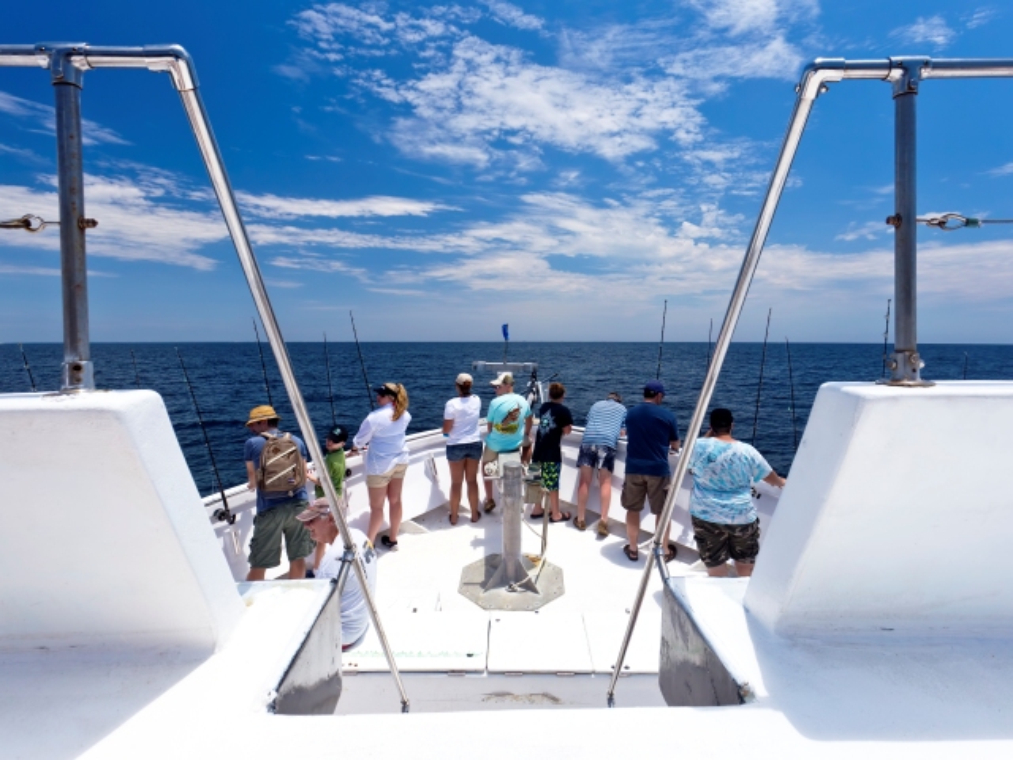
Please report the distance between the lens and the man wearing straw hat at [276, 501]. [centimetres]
I'd say 491.5 centimetres.
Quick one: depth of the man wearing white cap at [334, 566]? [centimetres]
400.5 centimetres from the camera.
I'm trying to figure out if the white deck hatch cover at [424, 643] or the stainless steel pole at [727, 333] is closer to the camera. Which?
The stainless steel pole is closer.
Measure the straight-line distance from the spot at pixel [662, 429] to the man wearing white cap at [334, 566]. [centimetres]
Looks like 304.4 centimetres.
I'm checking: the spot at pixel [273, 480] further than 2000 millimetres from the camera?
yes
